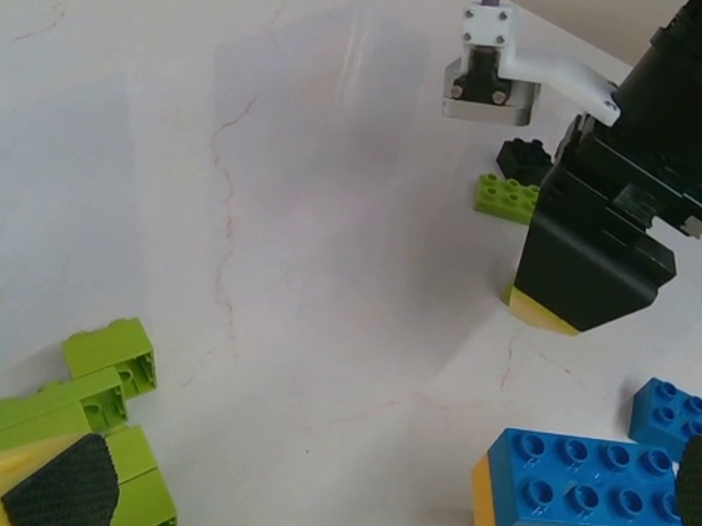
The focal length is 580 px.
How much depth separates the small blue brick at (670,415) from the surface at (31,36)? Answer: 0.147 metres
Depth check: is the surface at (519,498) in front of the surface at (671,93) from the camera's point of view? Answer: yes
Estimate the distance between the camera and the surface at (503,126). Answer: 0.482 metres
Does the surface at (336,297) appear deeper in the image than the surface at (163,48)? Answer: no
Give me the depth of the surface at (427,318). Answer: 0.328 metres
Could you work out the distance between the surface at (163,48) and the small blue brick at (670,415)? Answer: 0.434 metres
